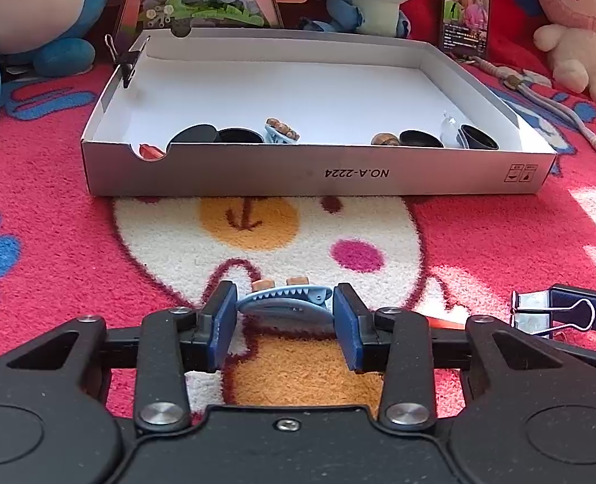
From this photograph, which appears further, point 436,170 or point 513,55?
point 513,55

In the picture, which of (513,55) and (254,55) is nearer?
(254,55)

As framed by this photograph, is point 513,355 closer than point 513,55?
Yes

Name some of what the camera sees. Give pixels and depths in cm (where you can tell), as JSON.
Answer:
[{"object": "white cardboard box", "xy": [313, 174], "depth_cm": 22.2}, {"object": "cord", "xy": [565, 118]}, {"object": "phone", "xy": [467, 0], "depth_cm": 46.7}]

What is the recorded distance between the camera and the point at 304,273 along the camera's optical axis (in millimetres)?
193

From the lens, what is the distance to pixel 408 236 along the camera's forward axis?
0.727 feet

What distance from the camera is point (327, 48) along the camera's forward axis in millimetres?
387

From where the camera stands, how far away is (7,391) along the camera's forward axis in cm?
5.8

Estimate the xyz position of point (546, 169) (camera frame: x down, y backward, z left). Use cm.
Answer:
(-4.6, -25.4, -17.5)

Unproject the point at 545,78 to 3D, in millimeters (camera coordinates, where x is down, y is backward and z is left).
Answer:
(-214, -474, -346)

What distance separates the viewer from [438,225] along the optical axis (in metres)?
0.232

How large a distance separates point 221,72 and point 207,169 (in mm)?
186

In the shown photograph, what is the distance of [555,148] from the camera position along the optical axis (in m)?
0.330

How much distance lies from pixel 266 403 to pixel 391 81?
0.334 metres

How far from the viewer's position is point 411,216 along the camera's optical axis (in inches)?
9.21

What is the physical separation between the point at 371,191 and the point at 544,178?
13.7 centimetres

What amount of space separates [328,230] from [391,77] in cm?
24.6

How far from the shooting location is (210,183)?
21.6 cm
